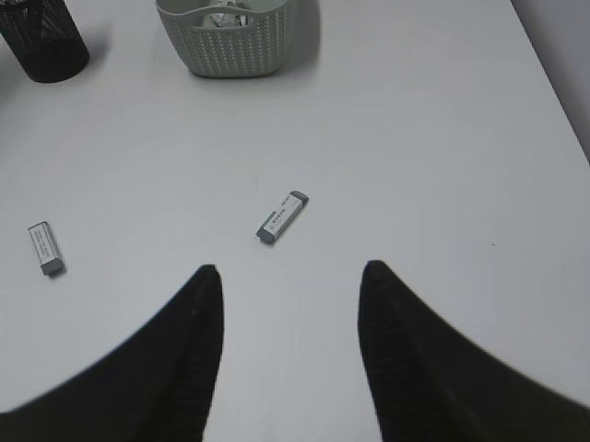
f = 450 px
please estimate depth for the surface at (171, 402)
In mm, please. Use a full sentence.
From the viewpoint of this photo, the surface at (171, 402) is 75 mm away.

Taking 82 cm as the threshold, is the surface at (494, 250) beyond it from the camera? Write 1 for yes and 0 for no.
0

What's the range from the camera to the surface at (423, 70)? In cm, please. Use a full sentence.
The range from the camera to the surface at (423, 70) is 52.9 cm.

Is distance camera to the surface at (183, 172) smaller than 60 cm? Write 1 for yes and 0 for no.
1

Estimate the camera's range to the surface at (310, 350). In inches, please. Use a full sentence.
In camera coordinates, the surface at (310, 350) has a depth of 13.6 in.

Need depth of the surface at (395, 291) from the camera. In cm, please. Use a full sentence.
In this image, the depth of the surface at (395, 291) is roughly 10.0 cm.

